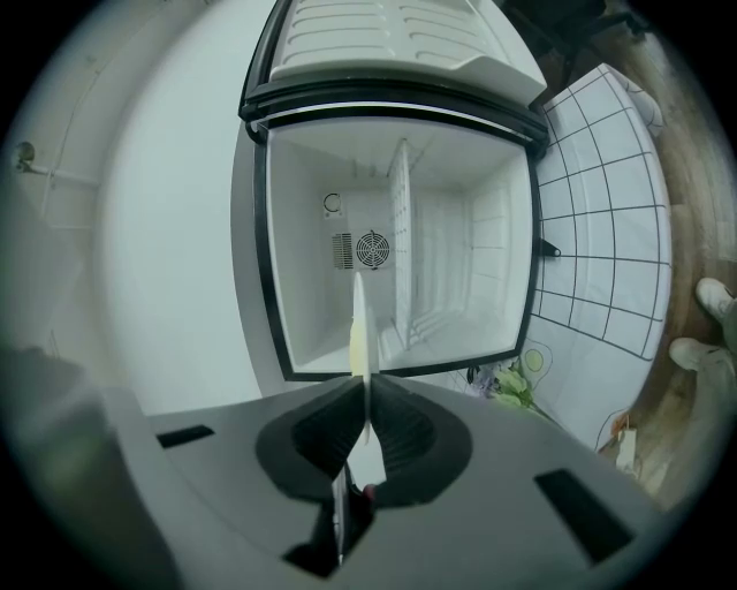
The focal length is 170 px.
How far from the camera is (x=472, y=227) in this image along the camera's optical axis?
0.378 metres

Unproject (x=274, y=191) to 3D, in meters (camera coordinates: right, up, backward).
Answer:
(-0.130, 0.139, -0.203)

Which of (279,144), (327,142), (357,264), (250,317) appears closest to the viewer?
(279,144)

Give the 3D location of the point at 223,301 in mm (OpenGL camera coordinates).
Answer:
(-441, -26, -439)

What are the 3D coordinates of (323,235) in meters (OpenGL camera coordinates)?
(-0.113, 0.140, -0.407)

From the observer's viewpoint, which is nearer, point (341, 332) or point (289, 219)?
point (289, 219)

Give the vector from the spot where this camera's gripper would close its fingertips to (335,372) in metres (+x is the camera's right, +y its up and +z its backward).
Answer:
(-0.047, -0.076, -0.158)

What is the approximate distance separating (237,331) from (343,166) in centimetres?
53.4

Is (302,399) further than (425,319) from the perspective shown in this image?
No

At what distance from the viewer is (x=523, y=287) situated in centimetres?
24.8

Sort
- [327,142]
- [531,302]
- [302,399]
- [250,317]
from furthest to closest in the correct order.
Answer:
[250,317] > [531,302] > [327,142] > [302,399]

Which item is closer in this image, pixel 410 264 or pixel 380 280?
pixel 410 264

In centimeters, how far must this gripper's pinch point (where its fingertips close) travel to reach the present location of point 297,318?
20.3

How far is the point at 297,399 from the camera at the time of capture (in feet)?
0.219

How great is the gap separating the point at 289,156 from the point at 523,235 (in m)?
0.405

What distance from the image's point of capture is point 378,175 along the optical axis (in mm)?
346

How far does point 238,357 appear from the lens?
0.470 metres

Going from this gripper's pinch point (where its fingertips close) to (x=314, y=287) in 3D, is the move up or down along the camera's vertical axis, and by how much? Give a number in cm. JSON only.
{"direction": "up", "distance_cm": 6.5}

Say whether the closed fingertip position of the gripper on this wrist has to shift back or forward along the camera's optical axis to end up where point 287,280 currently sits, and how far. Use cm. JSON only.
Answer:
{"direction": "forward", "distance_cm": 14.2}

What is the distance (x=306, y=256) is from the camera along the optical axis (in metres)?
0.325

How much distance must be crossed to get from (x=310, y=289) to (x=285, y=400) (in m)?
0.290

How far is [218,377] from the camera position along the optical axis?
0.480m

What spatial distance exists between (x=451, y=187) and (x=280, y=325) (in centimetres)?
48.4

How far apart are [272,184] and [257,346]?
52.5cm

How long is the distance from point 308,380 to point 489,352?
328 millimetres

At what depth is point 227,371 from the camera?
0.477 m

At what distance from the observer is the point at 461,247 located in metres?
0.411
